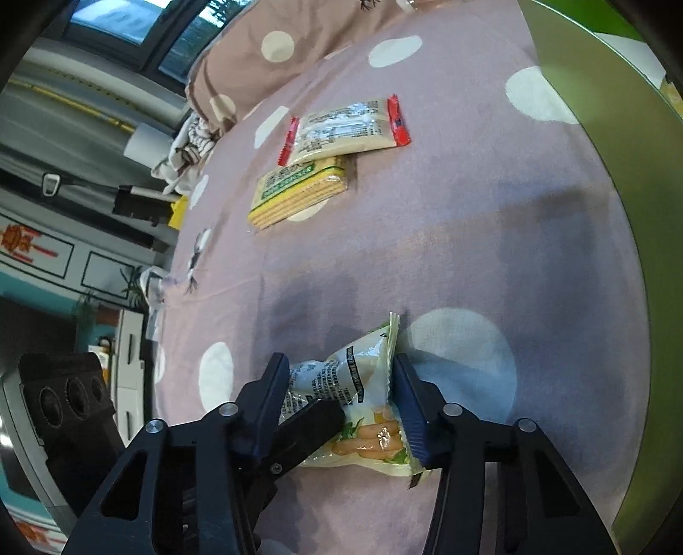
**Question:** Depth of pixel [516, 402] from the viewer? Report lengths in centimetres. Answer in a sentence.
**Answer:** In camera coordinates, pixel [516, 402] has a depth of 8 centimetres.

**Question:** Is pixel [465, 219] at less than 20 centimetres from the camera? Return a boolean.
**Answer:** true

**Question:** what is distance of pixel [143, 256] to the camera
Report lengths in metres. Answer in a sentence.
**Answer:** Pixel [143, 256] has a depth from the camera of 1.85 metres.

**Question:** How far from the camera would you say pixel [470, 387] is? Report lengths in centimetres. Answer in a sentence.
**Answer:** Relative to the camera, pixel [470, 387] sits at a depth of 9 centimetres.

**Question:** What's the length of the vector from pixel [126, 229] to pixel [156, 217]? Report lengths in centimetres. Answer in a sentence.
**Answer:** Measured point to point, pixel [126, 229] and pixel [156, 217] are 111 centimetres apart.

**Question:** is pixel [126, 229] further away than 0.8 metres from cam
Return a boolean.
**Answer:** true

